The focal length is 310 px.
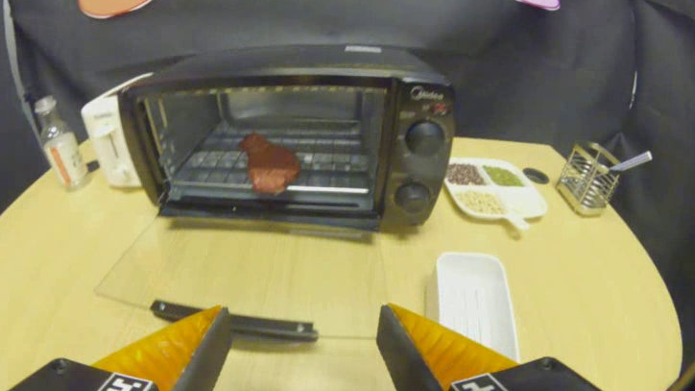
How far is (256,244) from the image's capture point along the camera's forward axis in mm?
337

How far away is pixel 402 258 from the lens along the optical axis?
332mm

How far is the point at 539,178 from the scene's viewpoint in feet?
1.663

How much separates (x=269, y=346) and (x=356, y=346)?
0.073 m

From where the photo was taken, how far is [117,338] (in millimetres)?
196

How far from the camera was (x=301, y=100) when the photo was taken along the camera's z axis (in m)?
0.506

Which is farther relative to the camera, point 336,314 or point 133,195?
point 133,195

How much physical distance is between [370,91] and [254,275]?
0.765 feet

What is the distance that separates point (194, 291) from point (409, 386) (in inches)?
9.68

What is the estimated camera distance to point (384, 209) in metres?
0.343

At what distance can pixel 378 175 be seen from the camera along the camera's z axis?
12.73 inches

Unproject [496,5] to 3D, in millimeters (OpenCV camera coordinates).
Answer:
(361, -485, 505)

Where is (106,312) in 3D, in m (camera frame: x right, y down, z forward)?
(-0.237, 0.139, 0.217)

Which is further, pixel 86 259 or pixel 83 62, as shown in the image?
pixel 83 62

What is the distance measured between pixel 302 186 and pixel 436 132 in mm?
174

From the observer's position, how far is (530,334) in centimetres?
23.1
